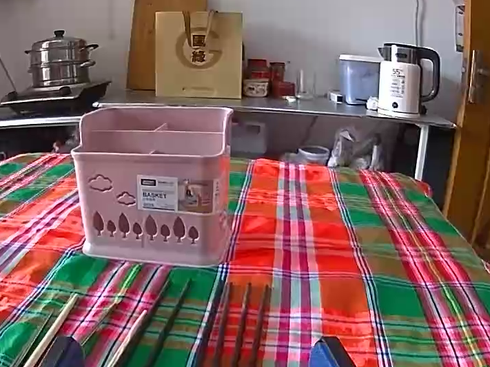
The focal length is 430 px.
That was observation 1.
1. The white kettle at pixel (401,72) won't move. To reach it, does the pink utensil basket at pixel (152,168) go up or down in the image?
up
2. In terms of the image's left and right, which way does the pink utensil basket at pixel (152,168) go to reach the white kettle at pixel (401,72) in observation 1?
right
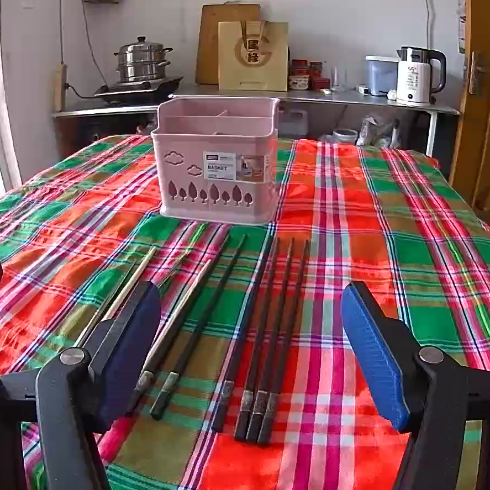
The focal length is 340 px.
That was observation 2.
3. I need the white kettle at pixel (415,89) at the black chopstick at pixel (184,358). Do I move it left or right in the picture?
left
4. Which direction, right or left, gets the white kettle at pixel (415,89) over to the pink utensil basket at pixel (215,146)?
left
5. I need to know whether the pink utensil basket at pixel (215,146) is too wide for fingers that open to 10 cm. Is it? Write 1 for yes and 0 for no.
1
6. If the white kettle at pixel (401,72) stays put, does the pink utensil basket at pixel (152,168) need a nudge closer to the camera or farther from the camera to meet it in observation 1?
farther
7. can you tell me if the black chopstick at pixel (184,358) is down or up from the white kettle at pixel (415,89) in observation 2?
down
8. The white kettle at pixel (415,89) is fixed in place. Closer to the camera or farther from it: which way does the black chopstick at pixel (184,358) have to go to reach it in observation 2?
farther
